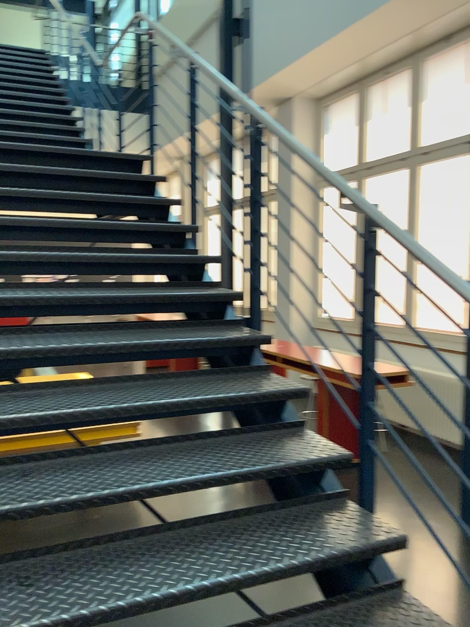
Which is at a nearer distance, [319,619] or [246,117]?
[319,619]

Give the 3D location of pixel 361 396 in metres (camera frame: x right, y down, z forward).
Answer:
(0.44, 0.29, 2.02)

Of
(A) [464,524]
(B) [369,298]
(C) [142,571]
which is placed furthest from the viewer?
(A) [464,524]

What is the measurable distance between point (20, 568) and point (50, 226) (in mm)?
2023

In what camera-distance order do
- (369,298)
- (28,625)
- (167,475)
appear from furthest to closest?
(369,298), (167,475), (28,625)

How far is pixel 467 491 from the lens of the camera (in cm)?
381

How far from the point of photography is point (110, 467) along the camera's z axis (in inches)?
69.4

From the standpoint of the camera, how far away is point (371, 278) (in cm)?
198

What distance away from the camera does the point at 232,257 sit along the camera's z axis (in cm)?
300

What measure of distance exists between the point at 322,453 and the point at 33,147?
3.06 meters

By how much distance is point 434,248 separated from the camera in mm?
4011

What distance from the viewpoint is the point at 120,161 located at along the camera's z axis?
410 centimetres

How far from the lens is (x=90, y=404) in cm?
201

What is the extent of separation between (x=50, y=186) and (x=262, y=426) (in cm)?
220

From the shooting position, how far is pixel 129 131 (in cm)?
436

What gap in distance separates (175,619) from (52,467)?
53.2 inches

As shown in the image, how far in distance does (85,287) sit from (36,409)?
788 mm

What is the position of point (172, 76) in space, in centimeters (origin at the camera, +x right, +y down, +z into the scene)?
(-43, -163, 402)

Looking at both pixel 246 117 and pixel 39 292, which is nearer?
pixel 39 292

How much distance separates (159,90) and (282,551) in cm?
343

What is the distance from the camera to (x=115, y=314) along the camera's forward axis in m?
2.46

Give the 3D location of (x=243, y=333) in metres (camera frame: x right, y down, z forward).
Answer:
(0.04, 0.09, 2.47)

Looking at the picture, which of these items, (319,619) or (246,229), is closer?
(319,619)
